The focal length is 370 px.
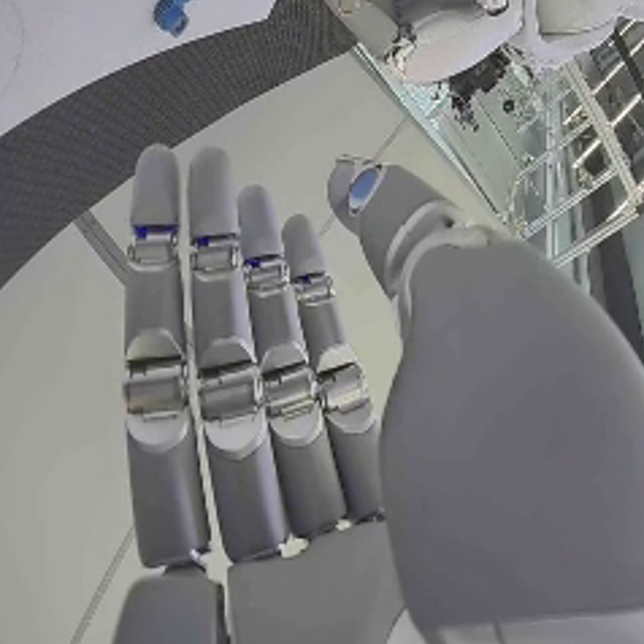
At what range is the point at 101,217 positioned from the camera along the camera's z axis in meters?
1.08

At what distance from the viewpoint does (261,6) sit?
335mm

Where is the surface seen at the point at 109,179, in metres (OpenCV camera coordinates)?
(-0.228, -0.113, 0.348)

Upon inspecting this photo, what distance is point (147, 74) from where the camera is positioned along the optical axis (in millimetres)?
282

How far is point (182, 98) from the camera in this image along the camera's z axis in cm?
36.2

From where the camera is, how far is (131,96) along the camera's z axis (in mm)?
285

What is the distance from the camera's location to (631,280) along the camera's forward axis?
167.0 centimetres

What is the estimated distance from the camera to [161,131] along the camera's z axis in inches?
14.68

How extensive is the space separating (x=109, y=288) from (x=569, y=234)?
93.84 inches

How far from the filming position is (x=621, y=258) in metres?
1.77

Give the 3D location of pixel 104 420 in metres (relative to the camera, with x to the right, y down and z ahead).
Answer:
(-0.664, 0.235, 1.016)

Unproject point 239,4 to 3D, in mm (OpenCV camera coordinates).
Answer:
(-93, -241, 302)

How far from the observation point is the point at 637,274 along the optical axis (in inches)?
65.65
